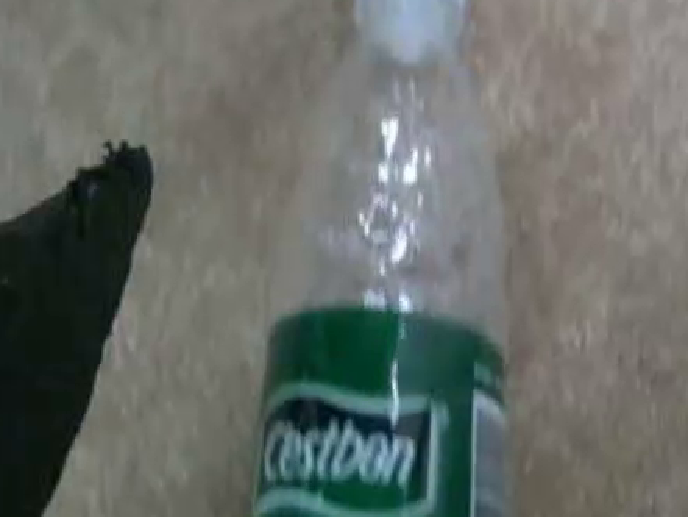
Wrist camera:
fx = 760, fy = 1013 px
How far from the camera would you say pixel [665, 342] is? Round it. 0.23 m.
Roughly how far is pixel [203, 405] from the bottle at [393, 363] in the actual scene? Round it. 0.08 m.
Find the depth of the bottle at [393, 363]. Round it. 0.16 m.
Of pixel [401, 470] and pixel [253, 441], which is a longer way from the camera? Pixel [253, 441].
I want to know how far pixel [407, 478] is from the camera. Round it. 0.16 m.
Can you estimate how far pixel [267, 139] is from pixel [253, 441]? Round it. 0.07 m.
